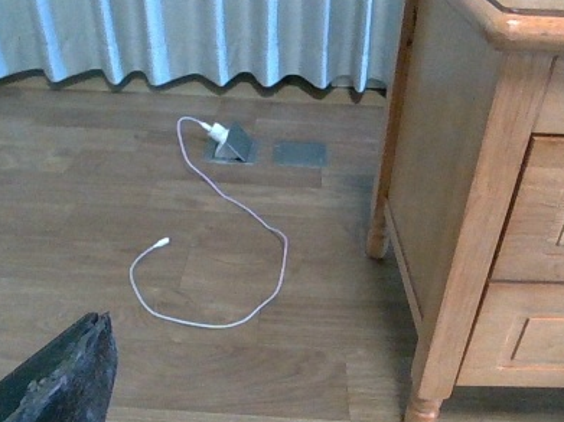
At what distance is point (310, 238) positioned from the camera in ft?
3.466

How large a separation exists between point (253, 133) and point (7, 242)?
2.066ft

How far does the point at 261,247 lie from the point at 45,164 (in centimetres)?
57.3

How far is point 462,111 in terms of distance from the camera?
51.1 centimetres

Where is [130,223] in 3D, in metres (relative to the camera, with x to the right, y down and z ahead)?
(-0.286, 0.025, 1.089)

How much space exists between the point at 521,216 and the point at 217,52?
1219mm

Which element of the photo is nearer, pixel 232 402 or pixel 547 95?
pixel 547 95

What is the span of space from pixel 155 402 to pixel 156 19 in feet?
3.618

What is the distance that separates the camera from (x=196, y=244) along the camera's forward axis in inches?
40.92

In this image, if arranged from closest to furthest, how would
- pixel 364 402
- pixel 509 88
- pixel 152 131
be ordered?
pixel 509 88 < pixel 364 402 < pixel 152 131

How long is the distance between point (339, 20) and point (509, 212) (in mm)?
1171

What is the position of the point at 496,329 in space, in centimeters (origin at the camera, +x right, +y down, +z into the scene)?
(21.8, 12.0, 57.9)

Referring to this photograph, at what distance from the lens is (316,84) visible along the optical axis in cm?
162.2

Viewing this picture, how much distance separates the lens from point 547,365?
61.3cm

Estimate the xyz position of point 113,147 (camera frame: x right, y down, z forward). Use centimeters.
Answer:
(-39.6, -14.8, 135.5)

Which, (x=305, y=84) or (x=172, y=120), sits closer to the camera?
(x=172, y=120)

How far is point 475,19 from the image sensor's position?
0.427 meters

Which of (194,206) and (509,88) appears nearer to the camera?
(509,88)

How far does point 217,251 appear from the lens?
1.020 meters

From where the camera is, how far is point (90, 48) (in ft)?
5.245

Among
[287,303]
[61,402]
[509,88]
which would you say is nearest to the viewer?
[61,402]

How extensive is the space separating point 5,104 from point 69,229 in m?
0.687

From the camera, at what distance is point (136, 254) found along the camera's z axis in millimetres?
1012
